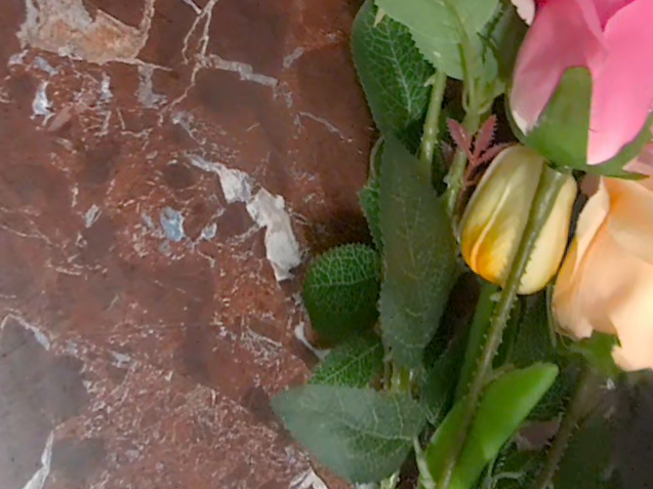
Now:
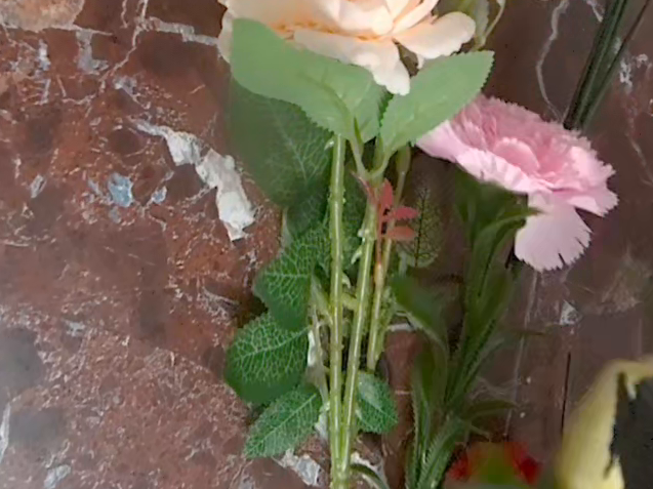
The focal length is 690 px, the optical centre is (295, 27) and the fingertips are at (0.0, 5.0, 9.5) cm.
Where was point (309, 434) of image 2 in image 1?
[345, 484]
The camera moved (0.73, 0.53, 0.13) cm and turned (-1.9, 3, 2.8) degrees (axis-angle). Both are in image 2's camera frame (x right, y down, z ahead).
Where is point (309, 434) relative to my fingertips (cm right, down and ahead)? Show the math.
Same point in image 1: (345, 484)
Lens distortion: small
Without the rotation = (345, 484) rotated by (1.9, -3, -2.8) degrees = (329, 448)
Disparity in x = 329 - 309 = 20 px
Pixels from centre = 329 - 295 = 34 px
Depth = (focal length * move right - pixels from centre * move ahead) / disparity = (690 * 0.73 - 34 * 0.13) / 20 = (503.7 - 4.42) / 20 = 499.28 / 20 = 25.0 cm
Right of the camera: about 0.5 cm
Down from the camera: about 13.8 cm
From the fingertips = (right, down, depth) - fingertips = (0.5, 13.8, 25.0) - (0.0, 5.0, 9.5) = (0.5, 8.8, 15.5) cm
Would closing now pinch that exact spot? no
